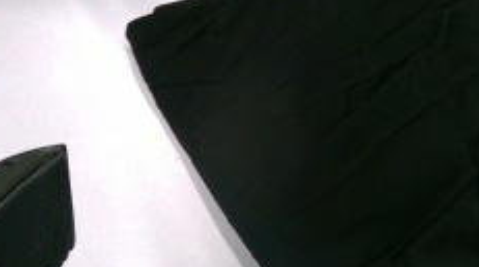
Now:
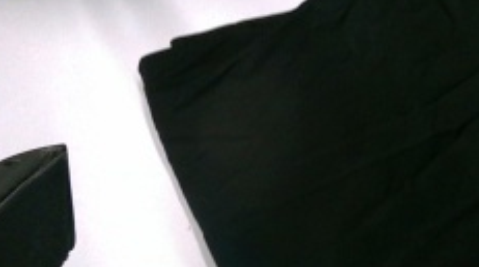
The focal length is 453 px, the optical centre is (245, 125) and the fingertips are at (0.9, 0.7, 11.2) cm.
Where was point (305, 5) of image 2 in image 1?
out of view
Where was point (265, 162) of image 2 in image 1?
[241, 97]
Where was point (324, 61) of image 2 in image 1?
[289, 16]
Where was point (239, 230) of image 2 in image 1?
[222, 152]
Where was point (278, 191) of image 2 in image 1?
[254, 119]
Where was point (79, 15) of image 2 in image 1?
out of view
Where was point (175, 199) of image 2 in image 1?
[164, 136]
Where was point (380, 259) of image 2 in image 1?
[342, 162]
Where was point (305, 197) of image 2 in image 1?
[277, 122]
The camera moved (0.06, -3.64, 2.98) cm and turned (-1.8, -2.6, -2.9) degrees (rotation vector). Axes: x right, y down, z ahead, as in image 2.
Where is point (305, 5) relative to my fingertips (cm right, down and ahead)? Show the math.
Match in image 1: out of view, so can't triangulate
Estimated depth ~ 24.3 cm
Right of the camera = (x - centre x) * depth / focal length = (305 - 245) * 24.3 / 453 = 3.2 cm
Down from the camera = (y - centre y) * depth / focal length = (5 - 125) * 24.3 / 453 = -6.4 cm
From the fingertips = (right, down, depth) - fingertips = (3.2, -6.4, 24.3) - (0.9, 0.7, 11.2) = (2.3, -7.1, 13.1) cm
Between the fingers? no
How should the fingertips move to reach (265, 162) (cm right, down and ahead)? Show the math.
Match in image 1: (241, 97)
Lens distortion: small
Without the rotation = (241, 97) rotated by (1.8, 2.6, 2.9) degrees = (263, 83)
Disparity in y = 83 - 162 = -79 px
Pixels from centre = 83 - 125 = -42 px
Depth = (focal length * move down - pixels from centre * move ahead) / disparity = (453 * (-3.64) - (-42) * 2.98) / (-79) = (-1648.92 - (-125.16)) / (-79) = -1523.76 / (-79) = 19.3 cm
Right of the camera = (x - centre x) * depth / focal length = (265 - 245) * 19.3 / 453 = 0.9 cm
Down from the camera = (y - centre y) * depth / focal length = (162 - 125) * 19.3 / 453 = 1.6 cm
From the fingertips = (right, down, depth) - fingertips = (0.9, 1.6, 19.3) - (0.9, 0.7, 11.2) = (0.0, 0.9, 8.1) cm
Between the fingers? no
